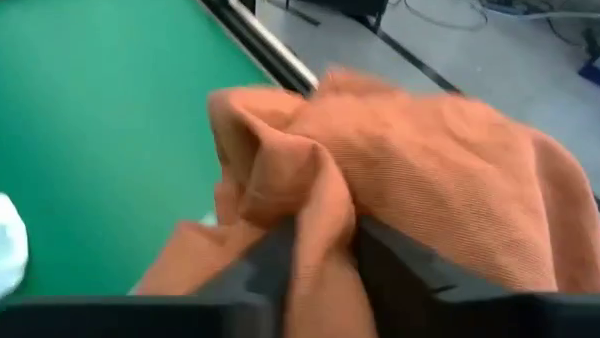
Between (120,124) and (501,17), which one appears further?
(501,17)

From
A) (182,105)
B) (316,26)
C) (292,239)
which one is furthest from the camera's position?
(316,26)

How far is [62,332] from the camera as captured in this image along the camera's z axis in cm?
3.6

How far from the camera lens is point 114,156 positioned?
1.009 ft

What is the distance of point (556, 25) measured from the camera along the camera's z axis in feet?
7.954

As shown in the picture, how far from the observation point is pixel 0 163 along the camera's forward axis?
0.285 m

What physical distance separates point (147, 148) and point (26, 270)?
0.449ft

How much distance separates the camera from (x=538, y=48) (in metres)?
2.227

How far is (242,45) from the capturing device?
1.380 ft

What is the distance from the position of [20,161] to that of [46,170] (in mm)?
26

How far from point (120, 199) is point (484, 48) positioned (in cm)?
247.8

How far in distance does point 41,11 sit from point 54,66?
10.3 cm

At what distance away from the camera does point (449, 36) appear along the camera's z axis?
7.214ft

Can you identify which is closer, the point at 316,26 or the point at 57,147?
the point at 57,147

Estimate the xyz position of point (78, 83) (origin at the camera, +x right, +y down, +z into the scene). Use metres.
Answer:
(-0.240, -0.092, 0.346)

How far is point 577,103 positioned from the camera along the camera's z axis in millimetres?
1956

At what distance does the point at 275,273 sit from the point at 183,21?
44.7 centimetres

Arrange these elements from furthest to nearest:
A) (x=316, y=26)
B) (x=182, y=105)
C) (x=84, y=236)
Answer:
1. (x=316, y=26)
2. (x=182, y=105)
3. (x=84, y=236)

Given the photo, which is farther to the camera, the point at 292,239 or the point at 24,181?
the point at 24,181

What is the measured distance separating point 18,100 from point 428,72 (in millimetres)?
2020

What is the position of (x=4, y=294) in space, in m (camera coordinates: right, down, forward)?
(-0.213, 0.090, 0.228)

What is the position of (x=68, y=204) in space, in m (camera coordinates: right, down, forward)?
(-0.201, 0.031, 0.276)

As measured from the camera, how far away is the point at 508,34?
7.476 ft
